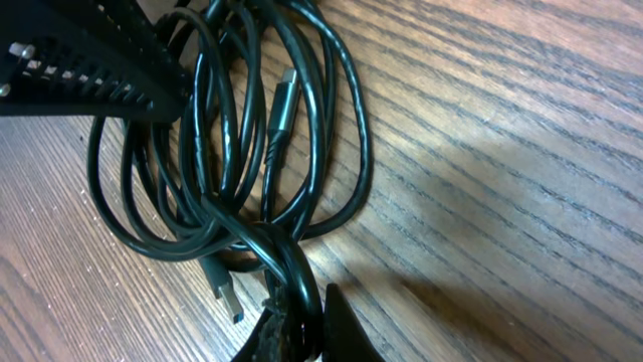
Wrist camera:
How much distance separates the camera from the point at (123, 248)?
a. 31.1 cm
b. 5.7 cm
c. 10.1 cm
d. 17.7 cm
d. 17.7 cm
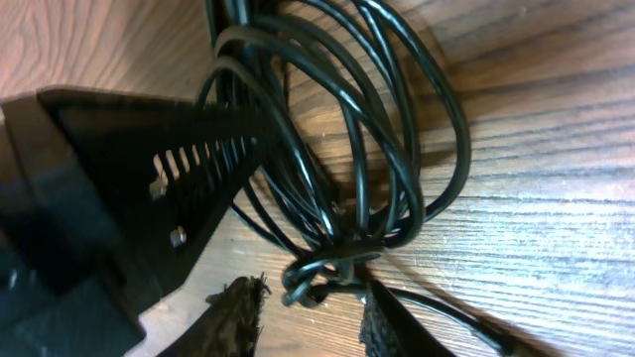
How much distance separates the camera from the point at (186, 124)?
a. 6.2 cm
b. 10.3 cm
b. 10.3 cm
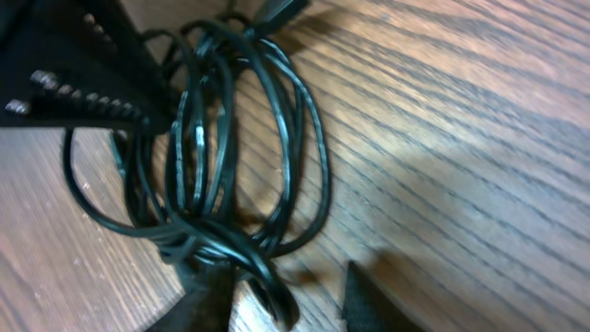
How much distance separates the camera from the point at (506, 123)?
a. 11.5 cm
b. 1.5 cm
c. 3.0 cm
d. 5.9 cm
a. 11.5 cm
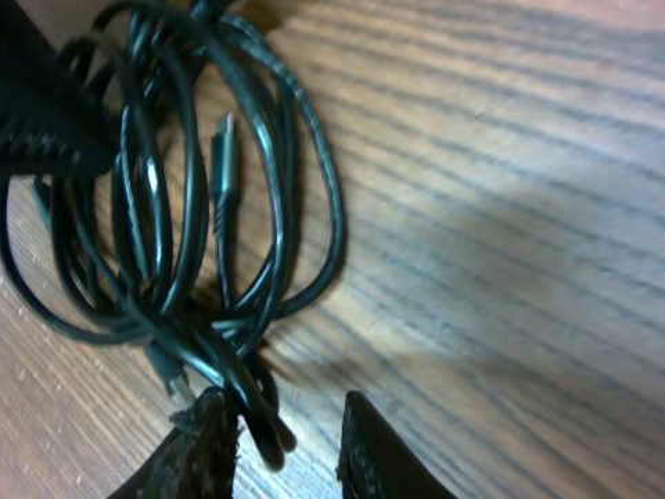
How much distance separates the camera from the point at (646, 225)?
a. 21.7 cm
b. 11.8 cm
b. 11.8 cm
